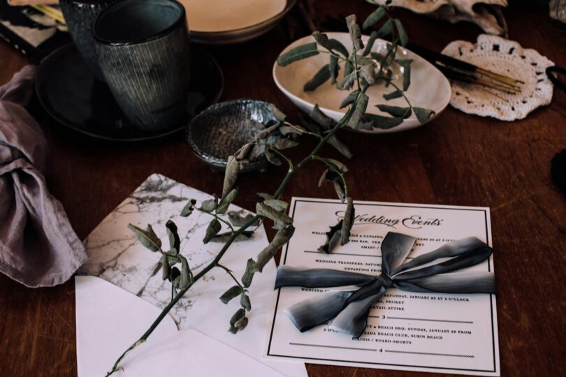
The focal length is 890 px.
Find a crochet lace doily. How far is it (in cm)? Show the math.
Pixel: (506, 66)
Edges: (442, 52), (551, 93)
Apparent size = √((551 − 442)² + (93 − 52)²) = 116 px
Actual size ≈ 9.7 cm
Depth = focal length × actual size ÷ apparent size = 890 × 9.7 ÷ 116 = 74.4 cm
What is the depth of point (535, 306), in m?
0.585
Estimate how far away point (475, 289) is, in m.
0.588
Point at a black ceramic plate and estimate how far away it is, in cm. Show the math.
Pixel: (98, 100)
Edges: (37, 95), (219, 96)
Apparent size = √((219 − 37)² + (96 − 95)²) = 182 px
Actual size ≈ 15.0 cm
Depth = focal length × actual size ÷ apparent size = 890 × 15.0 ÷ 182 = 73.4 cm
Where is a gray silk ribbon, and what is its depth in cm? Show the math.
Pixel: (388, 278)
Edges: (286, 311), (491, 253)
Apparent size = √((491 − 286)² + (311 − 253)²) = 213 px
Actual size ≈ 14.3 cm
Depth = focal length × actual size ÷ apparent size = 890 × 14.3 ÷ 213 = 59.8 cm
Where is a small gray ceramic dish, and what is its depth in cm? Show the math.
Pixel: (228, 131)
Edges: (193, 150), (271, 109)
Apparent size = √((271 − 193)² + (150 − 109)²) = 88 px
Actual size ≈ 6.8 cm
Depth = focal length × actual size ÷ apparent size = 890 × 6.8 ÷ 88 = 68.8 cm
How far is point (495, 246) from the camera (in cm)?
61.8
